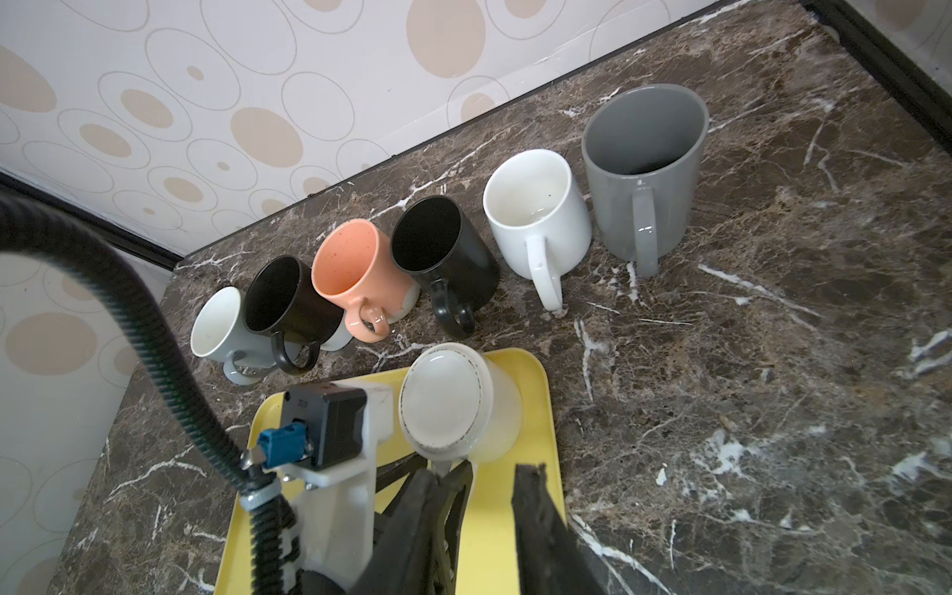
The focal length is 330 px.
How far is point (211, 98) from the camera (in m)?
0.494
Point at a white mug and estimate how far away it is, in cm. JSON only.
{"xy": [533, 205], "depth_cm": 35.7}
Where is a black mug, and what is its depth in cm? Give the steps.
Position in the image: (457, 261)
Endpoints: (408, 209), (480, 307)
Size in pixels = sqrt((480 - 408)^2 + (307 - 209)^2) = 122 px
Real size: about 12.0 cm
Depth = focal length * real size / size in pixels = 330 * 12.0 / 122 = 32.5 cm
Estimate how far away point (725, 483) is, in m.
0.230
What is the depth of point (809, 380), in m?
0.233
